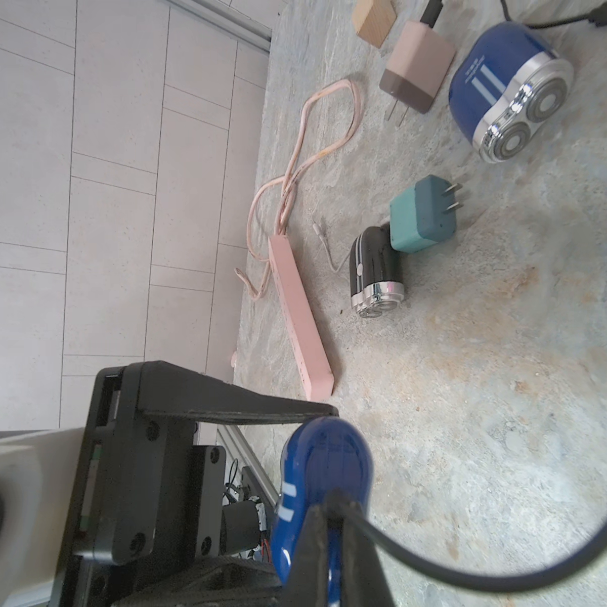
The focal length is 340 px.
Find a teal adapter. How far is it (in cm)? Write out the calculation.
Position in the image: (423, 207)
Endpoints: (390, 212), (454, 216)
Size in the image = sqrt((454 - 390)^2 + (216 - 212)^2) = 64 px
Physical size: about 5.1 cm
Distance from the camera = focal length * physical size / size in the image = 340 * 5.1 / 64 = 27.1 cm
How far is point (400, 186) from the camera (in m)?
0.311
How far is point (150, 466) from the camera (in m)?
0.147
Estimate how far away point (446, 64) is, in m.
0.265
